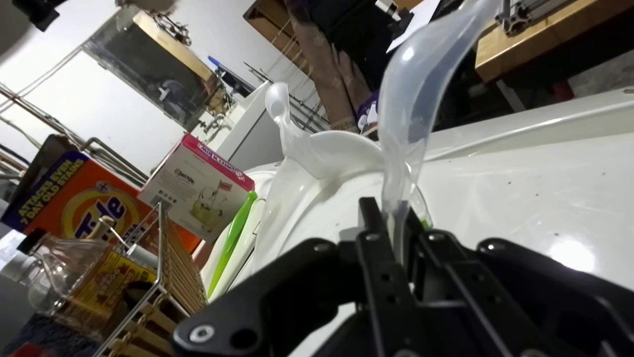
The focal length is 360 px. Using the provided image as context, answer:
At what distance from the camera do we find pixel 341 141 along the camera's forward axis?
380 mm

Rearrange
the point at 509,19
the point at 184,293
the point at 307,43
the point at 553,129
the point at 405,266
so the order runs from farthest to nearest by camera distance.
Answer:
1. the point at 307,43
2. the point at 509,19
3. the point at 184,293
4. the point at 553,129
5. the point at 405,266

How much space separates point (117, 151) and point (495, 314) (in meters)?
2.19

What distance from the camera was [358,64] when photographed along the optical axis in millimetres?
2413

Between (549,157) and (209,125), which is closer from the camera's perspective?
(549,157)

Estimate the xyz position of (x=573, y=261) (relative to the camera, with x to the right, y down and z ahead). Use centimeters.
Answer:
(11.7, 3.7, 16.8)

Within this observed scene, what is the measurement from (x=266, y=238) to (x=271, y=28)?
7.530 ft

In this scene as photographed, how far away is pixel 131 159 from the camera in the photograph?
1.98 m

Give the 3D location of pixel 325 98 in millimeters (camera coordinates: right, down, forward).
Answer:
(40, -547, 2416)

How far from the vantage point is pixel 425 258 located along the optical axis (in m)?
0.12

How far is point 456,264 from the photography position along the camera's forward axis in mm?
105

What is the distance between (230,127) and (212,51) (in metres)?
0.63

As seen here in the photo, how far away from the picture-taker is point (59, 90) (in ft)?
6.08

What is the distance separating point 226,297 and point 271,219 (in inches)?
14.53

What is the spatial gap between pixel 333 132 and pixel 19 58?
2112mm

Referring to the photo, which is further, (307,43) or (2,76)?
(307,43)

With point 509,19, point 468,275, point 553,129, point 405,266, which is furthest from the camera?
point 509,19

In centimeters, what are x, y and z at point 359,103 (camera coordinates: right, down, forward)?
(26.3, -51.2, 240.8)

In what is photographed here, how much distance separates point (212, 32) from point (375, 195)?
2.32 m

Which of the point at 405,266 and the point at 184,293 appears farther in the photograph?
the point at 184,293

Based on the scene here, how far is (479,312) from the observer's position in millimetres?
85

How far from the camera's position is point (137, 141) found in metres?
2.01

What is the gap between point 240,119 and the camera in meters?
1.84
